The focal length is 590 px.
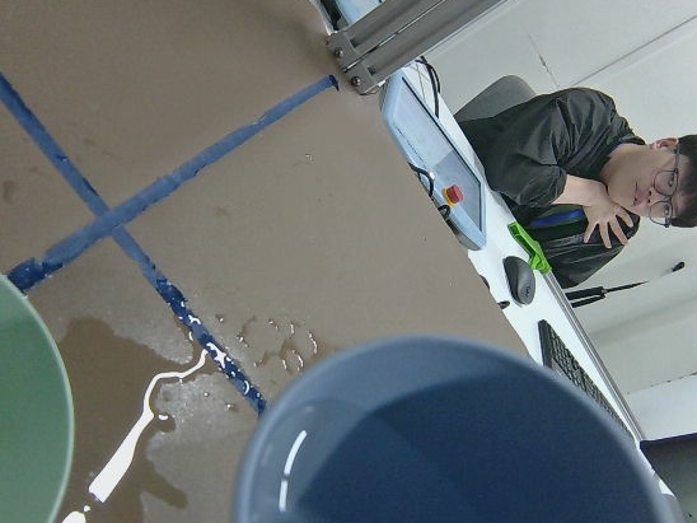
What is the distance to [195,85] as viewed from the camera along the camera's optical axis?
0.393 metres

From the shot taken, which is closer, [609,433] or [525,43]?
[609,433]

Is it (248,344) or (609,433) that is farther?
(248,344)

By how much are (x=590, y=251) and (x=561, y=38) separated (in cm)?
118.6

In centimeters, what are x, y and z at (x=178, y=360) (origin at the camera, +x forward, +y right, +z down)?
(29.0, -8.3, 4.8)

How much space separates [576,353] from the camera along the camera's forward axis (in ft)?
4.229

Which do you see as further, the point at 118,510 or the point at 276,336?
the point at 276,336

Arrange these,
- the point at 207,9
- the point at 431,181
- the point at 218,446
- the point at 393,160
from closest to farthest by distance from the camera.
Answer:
the point at 218,446, the point at 207,9, the point at 393,160, the point at 431,181

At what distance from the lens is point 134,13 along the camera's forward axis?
37.4 centimetres

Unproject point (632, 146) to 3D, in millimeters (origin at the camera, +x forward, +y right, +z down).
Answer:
(1319, 649, -261)

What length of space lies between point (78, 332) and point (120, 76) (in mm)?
161

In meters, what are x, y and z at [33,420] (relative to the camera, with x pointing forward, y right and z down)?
(0.190, -0.099, 0.050)

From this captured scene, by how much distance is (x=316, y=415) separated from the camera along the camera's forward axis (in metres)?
0.194

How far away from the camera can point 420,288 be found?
54.7 cm

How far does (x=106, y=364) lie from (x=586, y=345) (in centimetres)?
132.8

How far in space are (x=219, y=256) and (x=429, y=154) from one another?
2.192ft

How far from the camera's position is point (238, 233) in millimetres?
367

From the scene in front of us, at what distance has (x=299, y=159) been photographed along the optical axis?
1.526ft

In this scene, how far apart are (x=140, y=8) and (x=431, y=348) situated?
31.1 cm

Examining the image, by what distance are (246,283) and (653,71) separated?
2.348 m

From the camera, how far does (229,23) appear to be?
0.464m

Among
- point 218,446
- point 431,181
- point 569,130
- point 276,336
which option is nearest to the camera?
point 218,446

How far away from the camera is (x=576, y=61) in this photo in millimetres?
2269
